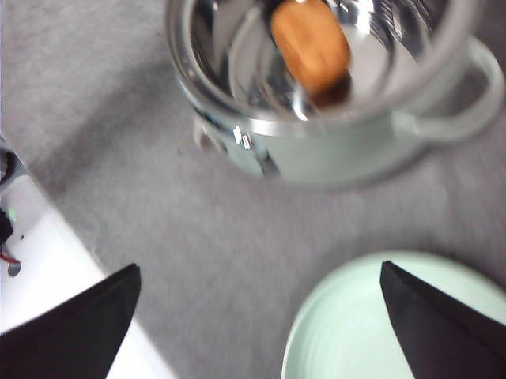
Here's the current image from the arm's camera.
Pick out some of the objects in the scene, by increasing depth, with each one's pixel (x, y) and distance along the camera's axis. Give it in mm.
1. orange toy food: [311, 42]; 295 mm
2. light green plate: [343, 329]; 308 mm

